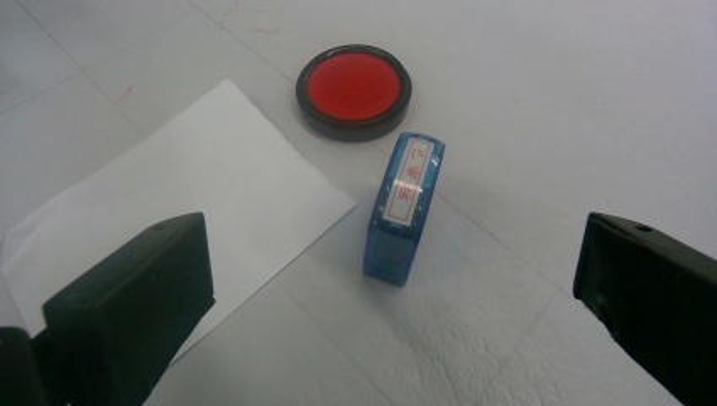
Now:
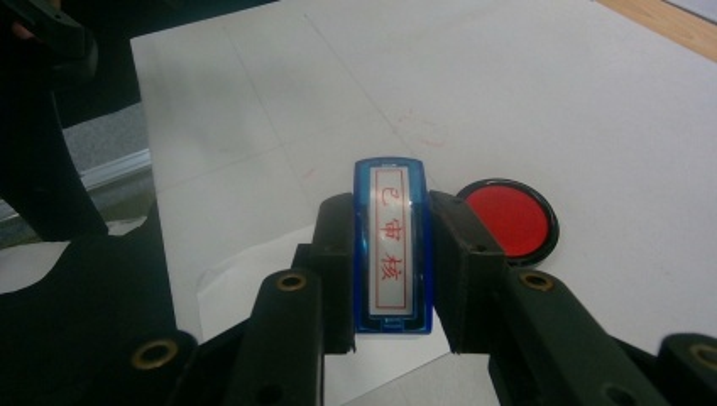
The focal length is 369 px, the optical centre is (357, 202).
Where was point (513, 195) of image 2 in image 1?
[359, 60]
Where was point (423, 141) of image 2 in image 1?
[257, 31]
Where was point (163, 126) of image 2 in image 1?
out of view
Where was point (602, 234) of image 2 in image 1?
[454, 80]
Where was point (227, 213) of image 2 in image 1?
[22, 164]
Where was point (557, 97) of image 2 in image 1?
out of view
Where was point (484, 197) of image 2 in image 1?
[329, 68]
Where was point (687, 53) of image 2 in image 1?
out of view
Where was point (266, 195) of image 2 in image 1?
[73, 131]
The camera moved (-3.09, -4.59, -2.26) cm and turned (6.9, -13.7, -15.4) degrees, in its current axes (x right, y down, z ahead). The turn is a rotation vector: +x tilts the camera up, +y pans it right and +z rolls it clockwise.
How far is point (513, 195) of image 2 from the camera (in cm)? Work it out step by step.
In image 1: (359, 60)
Lens distortion: small
Without the rotation = (359, 60) rotated by (-6.9, 13.7, 15.4) degrees = (479, 121)
Disparity in y = 121 − 195 = -74 px
Pixels from centre = 121 − 202 = -81 px
Depth = (focal length × move down − pixels from centre × move ahead) ÷ disparity = (369 × (-4.59) − (-81) × (-2.26)) ÷ (-74) = (-1693.71 − 183.06) ÷ (-74) = -1876.77 ÷ (-74) = 25.4 cm
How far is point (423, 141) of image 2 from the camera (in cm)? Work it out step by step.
In image 1: (257, 31)
Lens distortion: small
Without the rotation = (257, 31) rotated by (-6.9, 13.7, 15.4) degrees = (389, 78)
Disparity in y = 78 − 141 = -63 px
Pixels from centre = 78 − 202 = -124 px
Depth = (focal length × move down − pixels from centre × move ahead) ÷ disparity = (369 × (-4.59) − (-124) × (-2.26)) ÷ (-63) = (-1693.71 − 280.24) ÷ (-63) = -1973.95 ÷ (-63) = 31.3 cm
